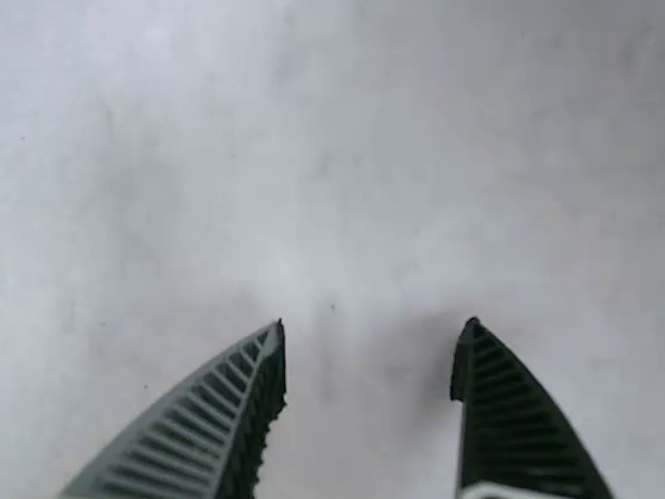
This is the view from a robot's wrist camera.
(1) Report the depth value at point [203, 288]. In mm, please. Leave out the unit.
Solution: 151
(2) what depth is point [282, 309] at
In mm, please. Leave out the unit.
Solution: 143
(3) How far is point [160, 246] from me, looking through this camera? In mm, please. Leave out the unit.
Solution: 157
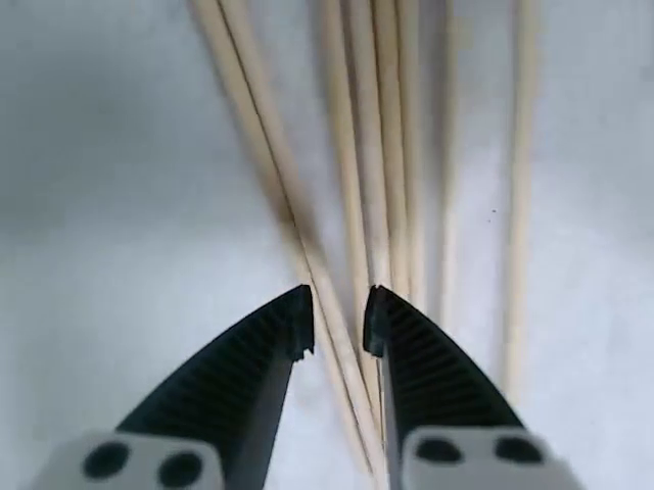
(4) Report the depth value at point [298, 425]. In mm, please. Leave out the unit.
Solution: 189
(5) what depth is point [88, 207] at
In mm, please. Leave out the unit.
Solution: 154
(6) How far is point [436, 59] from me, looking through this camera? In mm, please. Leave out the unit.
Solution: 148
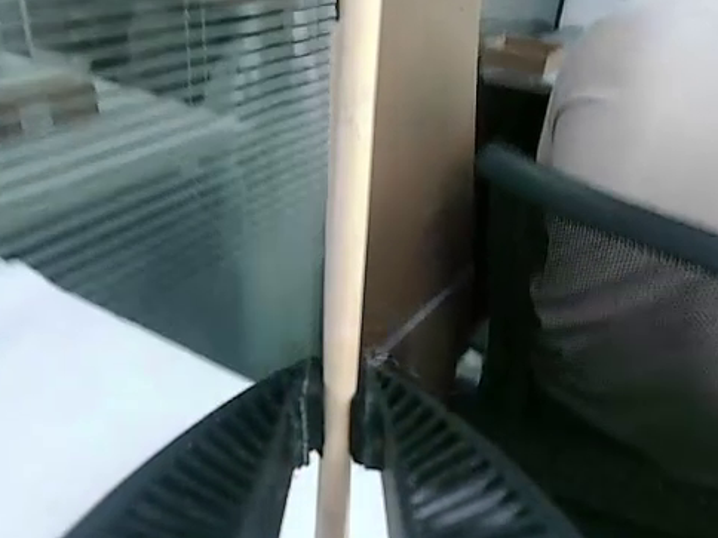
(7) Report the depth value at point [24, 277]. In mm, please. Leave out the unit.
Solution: 631
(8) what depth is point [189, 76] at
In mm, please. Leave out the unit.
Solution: 880
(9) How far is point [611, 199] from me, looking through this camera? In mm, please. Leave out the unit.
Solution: 437
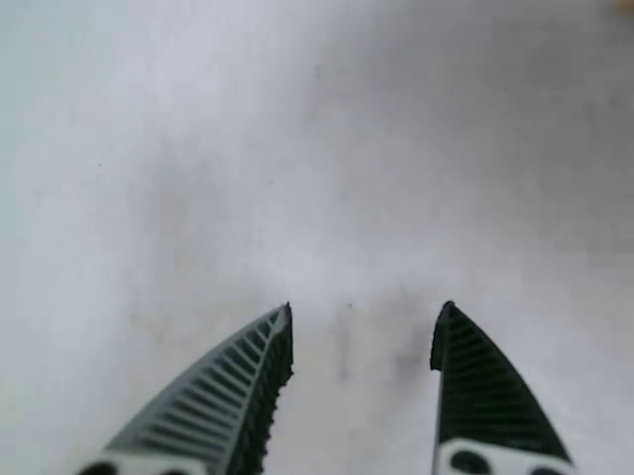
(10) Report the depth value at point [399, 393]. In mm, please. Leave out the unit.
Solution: 134
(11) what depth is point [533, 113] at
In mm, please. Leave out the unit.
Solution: 132
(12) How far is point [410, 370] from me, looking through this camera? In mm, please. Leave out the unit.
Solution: 134
